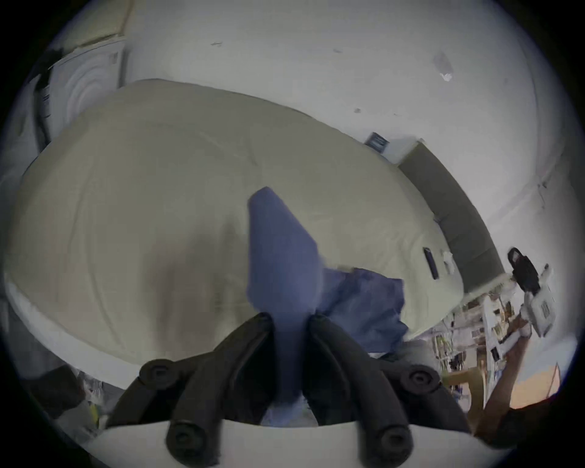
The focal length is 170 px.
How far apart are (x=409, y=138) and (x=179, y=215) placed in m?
1.612

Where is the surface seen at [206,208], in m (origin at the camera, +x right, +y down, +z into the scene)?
(-0.162, -0.049, 0.295)

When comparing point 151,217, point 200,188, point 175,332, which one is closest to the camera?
point 175,332

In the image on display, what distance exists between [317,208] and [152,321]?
0.416 metres

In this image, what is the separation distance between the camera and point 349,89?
804 mm

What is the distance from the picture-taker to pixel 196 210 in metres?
0.284

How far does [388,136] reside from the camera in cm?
108.6

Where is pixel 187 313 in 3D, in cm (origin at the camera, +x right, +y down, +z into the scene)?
(-15.0, 11.3, 20.0)

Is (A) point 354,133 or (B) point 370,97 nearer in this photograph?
(B) point 370,97

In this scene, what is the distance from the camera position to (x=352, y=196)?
0.548m

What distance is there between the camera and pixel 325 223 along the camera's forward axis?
41.6 cm

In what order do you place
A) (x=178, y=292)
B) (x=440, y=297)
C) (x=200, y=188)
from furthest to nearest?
1. (x=440, y=297)
2. (x=200, y=188)
3. (x=178, y=292)

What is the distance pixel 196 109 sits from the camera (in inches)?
18.42

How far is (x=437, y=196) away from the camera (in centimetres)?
87.0

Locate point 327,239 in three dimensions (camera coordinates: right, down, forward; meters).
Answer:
(0.080, 0.011, 0.393)

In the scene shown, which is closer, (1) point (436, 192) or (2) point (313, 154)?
(2) point (313, 154)

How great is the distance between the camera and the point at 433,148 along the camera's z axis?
1.125 metres

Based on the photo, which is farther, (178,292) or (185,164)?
(185,164)

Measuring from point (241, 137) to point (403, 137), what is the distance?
4.342 feet

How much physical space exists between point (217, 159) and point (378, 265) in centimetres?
49.9

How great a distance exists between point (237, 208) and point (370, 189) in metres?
0.553

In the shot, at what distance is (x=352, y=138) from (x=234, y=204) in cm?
106.7

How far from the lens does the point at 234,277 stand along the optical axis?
0.847 ft
